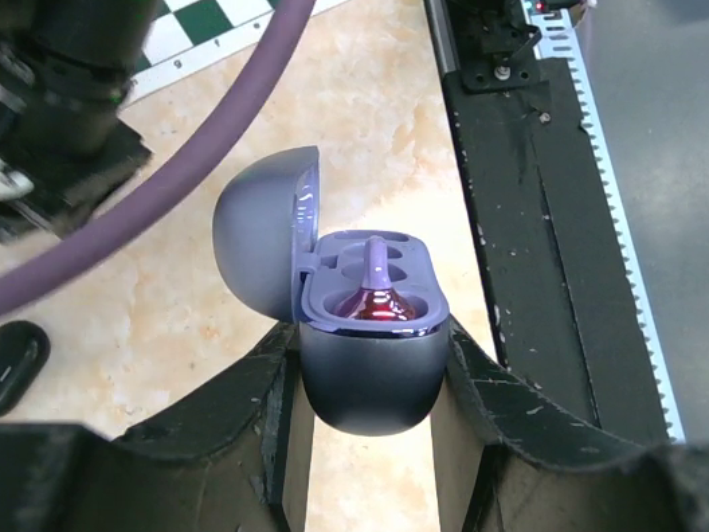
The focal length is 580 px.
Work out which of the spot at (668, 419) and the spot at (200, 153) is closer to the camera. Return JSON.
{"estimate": "spot at (200, 153)"}
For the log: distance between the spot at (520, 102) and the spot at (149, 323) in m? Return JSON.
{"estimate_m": 0.346}
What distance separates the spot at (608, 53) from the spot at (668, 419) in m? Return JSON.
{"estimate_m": 0.320}
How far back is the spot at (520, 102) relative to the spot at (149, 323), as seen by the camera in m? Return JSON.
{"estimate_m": 0.073}
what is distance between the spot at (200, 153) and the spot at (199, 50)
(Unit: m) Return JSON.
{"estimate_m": 0.383}
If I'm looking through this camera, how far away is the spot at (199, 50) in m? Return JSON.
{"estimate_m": 0.469}
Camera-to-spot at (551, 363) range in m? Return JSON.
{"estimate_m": 0.439}
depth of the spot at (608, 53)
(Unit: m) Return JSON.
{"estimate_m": 0.512}
